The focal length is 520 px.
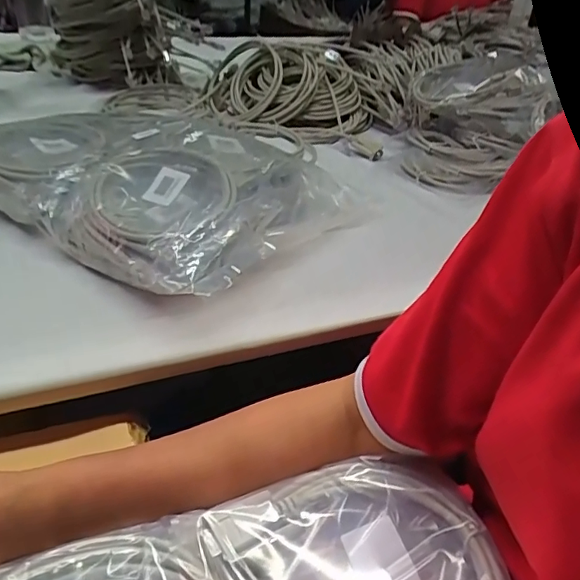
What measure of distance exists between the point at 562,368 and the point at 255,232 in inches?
11.52

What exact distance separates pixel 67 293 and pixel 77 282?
0.01 metres

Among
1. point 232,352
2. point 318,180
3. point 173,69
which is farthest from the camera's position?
point 173,69

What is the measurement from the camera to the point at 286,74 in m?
0.82

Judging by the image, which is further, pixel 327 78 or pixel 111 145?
pixel 327 78

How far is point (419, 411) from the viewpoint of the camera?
0.27 metres

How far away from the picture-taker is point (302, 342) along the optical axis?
41.3cm

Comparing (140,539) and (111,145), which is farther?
(111,145)

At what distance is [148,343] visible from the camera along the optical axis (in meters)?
0.39

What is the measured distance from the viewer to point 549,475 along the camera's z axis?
0.20m

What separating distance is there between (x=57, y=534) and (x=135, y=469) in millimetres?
47

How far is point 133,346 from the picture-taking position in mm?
389

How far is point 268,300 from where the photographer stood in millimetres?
441

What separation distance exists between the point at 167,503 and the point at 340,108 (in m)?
0.66

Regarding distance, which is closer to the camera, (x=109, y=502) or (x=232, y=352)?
(x=109, y=502)

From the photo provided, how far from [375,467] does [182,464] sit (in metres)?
0.11

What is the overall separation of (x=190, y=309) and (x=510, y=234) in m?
0.25

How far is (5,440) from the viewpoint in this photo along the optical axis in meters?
0.35

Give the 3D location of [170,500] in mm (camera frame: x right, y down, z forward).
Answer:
(-66, 116, 285)

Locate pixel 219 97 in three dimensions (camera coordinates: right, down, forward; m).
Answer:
(-0.116, -0.315, 0.848)

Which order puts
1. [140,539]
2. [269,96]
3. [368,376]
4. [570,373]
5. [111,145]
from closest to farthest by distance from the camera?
[570,373], [140,539], [368,376], [111,145], [269,96]

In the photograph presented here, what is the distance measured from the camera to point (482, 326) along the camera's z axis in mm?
247

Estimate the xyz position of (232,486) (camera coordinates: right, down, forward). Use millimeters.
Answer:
(-33, 112, 295)
